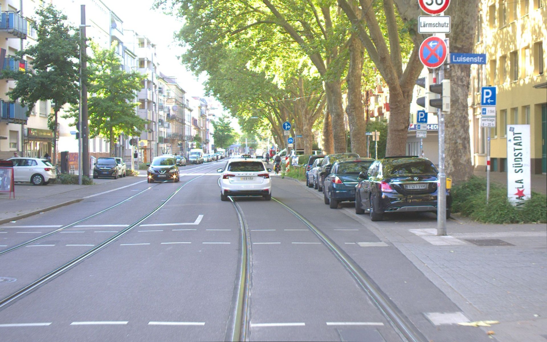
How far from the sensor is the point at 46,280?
12.2 meters

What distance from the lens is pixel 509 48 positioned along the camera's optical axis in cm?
6193

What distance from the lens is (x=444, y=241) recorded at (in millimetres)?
17413

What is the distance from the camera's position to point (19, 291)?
11302 millimetres

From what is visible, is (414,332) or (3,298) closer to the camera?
(414,332)

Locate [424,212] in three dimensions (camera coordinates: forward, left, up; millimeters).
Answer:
(22050, -3441, -1006)

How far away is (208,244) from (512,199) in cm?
767

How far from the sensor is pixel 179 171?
56340 millimetres

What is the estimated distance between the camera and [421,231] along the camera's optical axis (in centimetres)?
1953

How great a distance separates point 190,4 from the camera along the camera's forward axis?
196ft

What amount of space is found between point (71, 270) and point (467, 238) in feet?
25.7

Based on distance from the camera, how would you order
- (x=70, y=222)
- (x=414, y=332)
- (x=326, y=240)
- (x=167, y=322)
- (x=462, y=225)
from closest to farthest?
(x=414, y=332) → (x=167, y=322) → (x=326, y=240) → (x=462, y=225) → (x=70, y=222)

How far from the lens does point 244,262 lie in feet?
46.1

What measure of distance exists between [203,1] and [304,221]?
140 ft

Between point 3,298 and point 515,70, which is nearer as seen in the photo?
point 3,298

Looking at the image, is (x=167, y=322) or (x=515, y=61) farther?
(x=515, y=61)

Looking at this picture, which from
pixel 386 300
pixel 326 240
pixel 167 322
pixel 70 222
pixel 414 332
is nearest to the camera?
pixel 414 332

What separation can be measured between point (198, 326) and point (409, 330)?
1.90 metres

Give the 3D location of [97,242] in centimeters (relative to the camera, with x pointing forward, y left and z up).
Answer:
(1760, 314, -134)

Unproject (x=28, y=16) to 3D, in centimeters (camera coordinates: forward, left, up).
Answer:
(6166, 1537, 946)

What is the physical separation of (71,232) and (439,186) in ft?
26.3

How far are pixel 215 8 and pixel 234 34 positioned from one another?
958 cm

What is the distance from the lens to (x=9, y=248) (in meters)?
16.5
